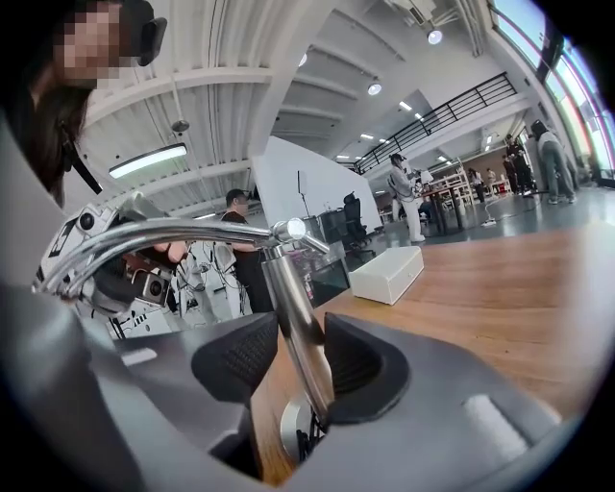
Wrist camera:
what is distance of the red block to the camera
I don't see any red block in this image.
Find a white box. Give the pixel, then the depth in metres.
column 388, row 273, 0.35 m
